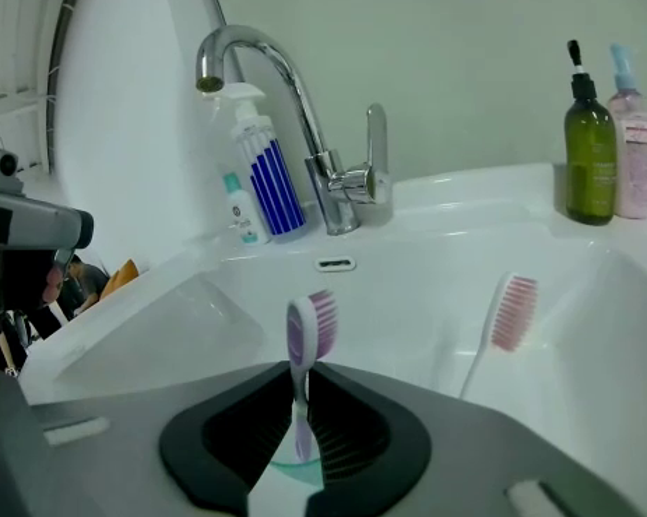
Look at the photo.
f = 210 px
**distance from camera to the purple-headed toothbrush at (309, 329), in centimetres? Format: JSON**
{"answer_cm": 10.2}

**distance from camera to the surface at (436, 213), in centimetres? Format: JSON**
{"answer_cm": 25.3}

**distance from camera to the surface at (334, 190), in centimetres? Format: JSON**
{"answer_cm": 25.4}

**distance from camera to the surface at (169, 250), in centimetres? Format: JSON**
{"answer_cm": 64.7}

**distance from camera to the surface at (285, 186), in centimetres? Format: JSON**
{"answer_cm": 29.1}

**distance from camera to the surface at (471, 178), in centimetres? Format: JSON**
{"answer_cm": 24.1}

